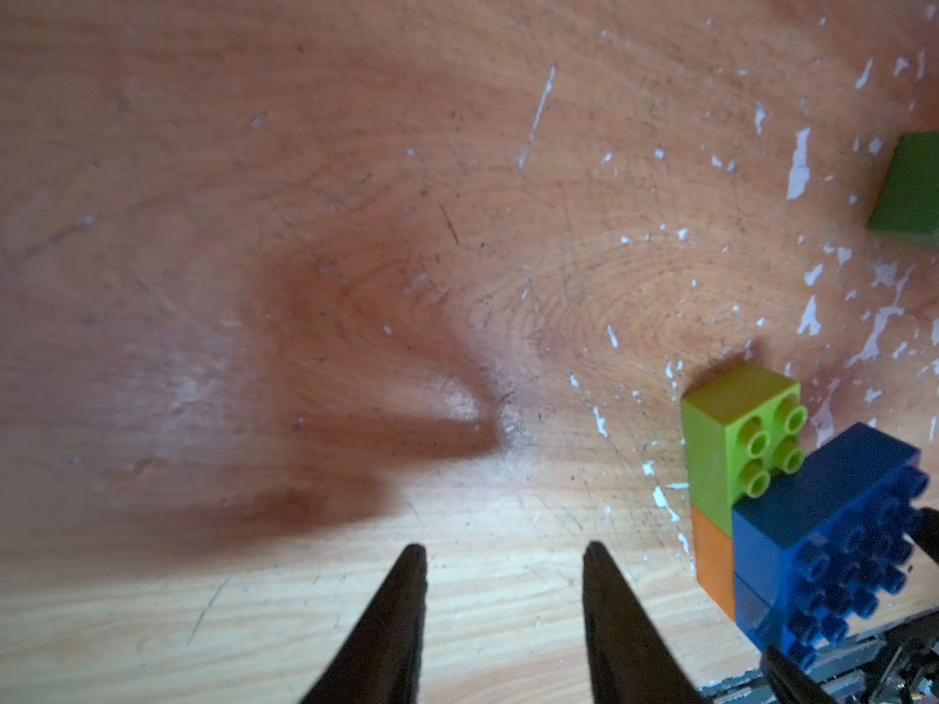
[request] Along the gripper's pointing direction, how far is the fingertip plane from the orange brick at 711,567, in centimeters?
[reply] 4.4 centimeters.
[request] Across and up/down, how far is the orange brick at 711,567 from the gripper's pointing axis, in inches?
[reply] It's 3.4 inches to the right and 2.5 inches down.
